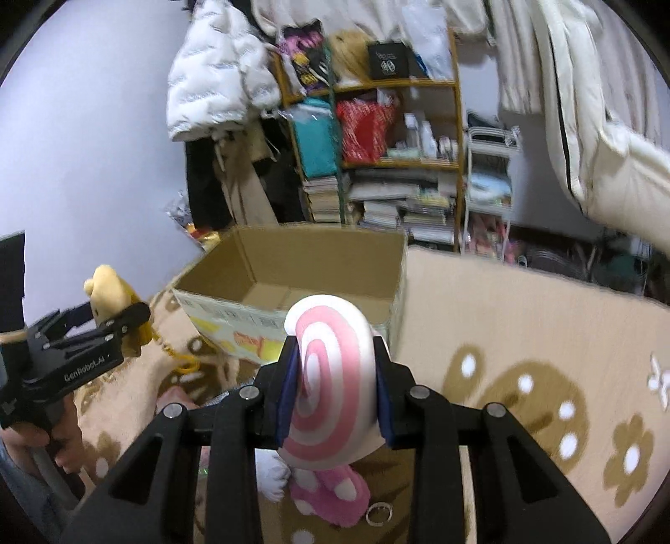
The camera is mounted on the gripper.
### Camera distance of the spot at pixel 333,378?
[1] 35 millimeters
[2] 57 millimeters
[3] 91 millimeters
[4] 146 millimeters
3

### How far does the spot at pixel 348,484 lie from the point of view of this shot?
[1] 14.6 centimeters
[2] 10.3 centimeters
1

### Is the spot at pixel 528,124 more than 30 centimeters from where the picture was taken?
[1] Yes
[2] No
1

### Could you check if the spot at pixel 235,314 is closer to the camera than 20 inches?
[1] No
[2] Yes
2

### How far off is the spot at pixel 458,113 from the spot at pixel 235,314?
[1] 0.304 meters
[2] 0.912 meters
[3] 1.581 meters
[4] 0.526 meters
2

